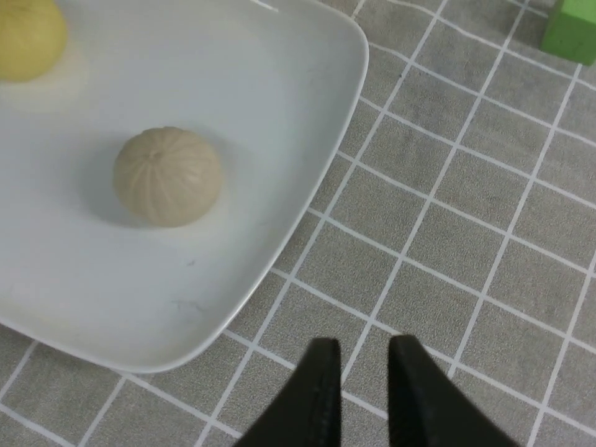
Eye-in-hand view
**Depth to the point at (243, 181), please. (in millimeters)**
329 mm

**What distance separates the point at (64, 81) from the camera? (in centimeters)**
36 cm

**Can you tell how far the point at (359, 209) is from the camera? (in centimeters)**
33 cm

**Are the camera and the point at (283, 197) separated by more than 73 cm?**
Nope

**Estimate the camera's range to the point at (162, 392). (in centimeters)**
29 cm

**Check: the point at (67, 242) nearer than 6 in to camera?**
Nope

